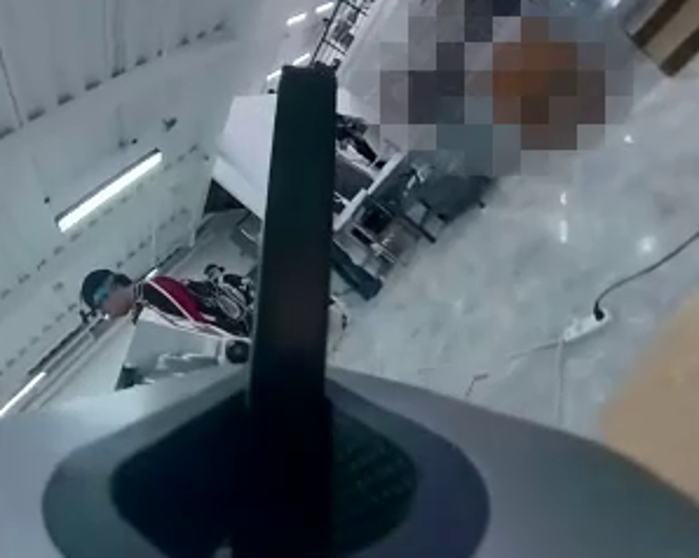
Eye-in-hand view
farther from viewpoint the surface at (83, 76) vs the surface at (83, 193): The surface at (83, 193)
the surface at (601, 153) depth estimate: 1.6 m
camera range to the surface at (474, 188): 2.9 m
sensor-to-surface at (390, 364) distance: 2.4 m
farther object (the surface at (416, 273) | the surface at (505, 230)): The surface at (416, 273)
